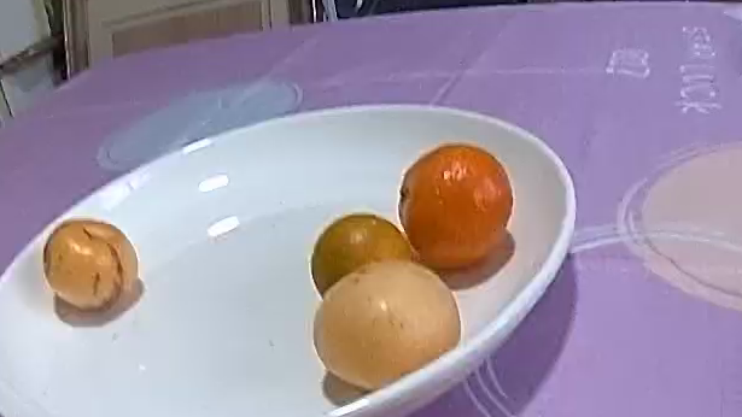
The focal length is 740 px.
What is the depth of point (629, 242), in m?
0.32
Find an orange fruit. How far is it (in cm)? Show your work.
Position in the image: (454, 204)
Edges: (456, 145), (456, 269)
Size in the image = 269 - 145 = 124 px
Actual size ≈ 4.9 cm
Distance from the camera = focal length · actual size / size in the image = 740 · 4.9 / 124 = 29.2 cm
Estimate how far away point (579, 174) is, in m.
0.38
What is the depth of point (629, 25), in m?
0.59
